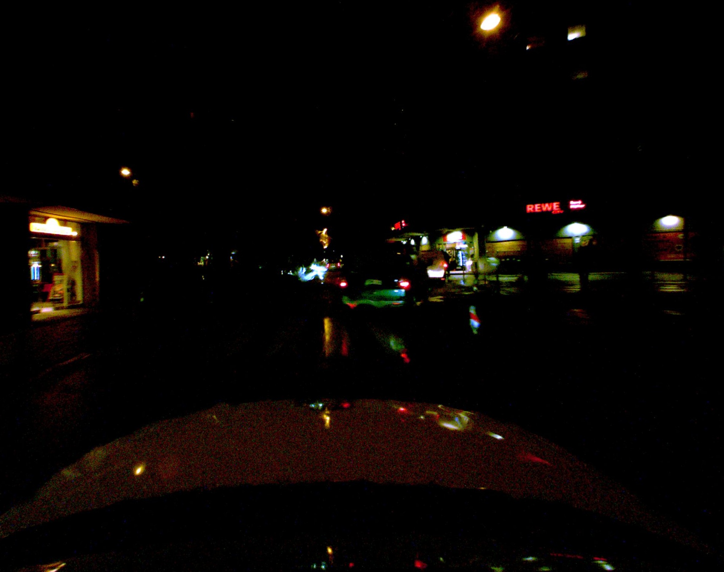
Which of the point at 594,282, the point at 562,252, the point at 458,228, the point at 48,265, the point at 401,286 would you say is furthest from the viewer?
the point at 458,228

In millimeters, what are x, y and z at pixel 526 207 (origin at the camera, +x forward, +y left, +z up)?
(27012, -11456, 5464)

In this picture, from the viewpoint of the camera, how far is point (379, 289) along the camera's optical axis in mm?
9432

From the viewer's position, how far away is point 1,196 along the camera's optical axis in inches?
274

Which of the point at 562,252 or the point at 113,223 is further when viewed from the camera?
the point at 562,252

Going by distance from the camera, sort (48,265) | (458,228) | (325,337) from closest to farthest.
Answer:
(325,337) < (48,265) < (458,228)

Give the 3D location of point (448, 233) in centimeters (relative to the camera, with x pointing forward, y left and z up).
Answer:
(2978, -673, 416)

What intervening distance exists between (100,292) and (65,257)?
5.12 feet

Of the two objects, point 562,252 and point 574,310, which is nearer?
point 574,310

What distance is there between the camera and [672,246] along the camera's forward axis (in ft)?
80.8

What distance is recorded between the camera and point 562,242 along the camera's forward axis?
1040 inches

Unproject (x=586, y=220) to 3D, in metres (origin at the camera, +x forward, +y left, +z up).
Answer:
(24.63, -13.97, 4.13)

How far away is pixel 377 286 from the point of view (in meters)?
9.45

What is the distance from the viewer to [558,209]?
86.8 ft

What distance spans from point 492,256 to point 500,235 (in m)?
1.58

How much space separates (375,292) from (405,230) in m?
21.7

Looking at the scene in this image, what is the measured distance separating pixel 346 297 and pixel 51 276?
9.44m

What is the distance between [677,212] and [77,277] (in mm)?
30078

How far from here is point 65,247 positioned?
1075 cm

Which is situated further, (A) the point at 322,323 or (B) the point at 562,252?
(B) the point at 562,252

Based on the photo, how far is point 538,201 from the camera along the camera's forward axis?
2683cm

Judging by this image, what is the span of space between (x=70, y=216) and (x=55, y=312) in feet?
22.3

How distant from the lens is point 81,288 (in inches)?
450
